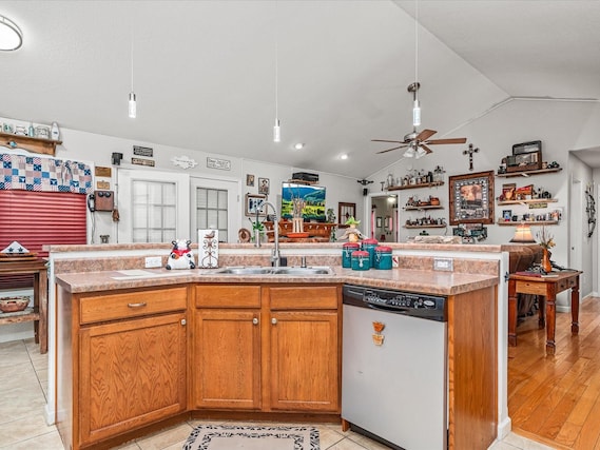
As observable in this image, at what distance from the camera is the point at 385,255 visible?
236cm

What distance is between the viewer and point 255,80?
4190 millimetres

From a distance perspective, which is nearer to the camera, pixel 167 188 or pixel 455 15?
pixel 455 15

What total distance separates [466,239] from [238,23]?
199 inches

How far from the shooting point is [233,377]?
82.4 inches

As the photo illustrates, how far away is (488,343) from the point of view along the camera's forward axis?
1.91 m

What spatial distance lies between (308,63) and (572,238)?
4.84 meters

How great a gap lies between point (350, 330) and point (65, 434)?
5.30ft

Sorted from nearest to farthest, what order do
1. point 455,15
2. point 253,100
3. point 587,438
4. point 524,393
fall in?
point 587,438 < point 524,393 < point 455,15 < point 253,100

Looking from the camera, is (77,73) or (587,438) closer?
(587,438)

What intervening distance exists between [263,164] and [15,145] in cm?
337

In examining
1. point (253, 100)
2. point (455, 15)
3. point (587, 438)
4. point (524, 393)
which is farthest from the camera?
point (253, 100)

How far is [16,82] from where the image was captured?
345 centimetres

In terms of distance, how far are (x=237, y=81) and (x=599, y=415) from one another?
4.33 meters

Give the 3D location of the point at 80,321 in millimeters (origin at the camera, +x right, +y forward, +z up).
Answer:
(-1074, 1752, -476)

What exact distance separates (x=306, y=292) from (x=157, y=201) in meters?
3.51

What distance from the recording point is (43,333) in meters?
3.55

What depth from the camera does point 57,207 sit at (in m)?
4.10

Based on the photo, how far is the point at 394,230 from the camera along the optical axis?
8.75 meters

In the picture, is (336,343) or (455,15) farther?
(455,15)

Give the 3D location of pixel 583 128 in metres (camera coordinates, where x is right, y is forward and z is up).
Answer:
(4.17, 5.17, 1.43)

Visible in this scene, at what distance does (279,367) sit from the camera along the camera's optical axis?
6.78ft

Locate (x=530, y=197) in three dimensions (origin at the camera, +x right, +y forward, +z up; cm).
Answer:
(366, 558, 43)
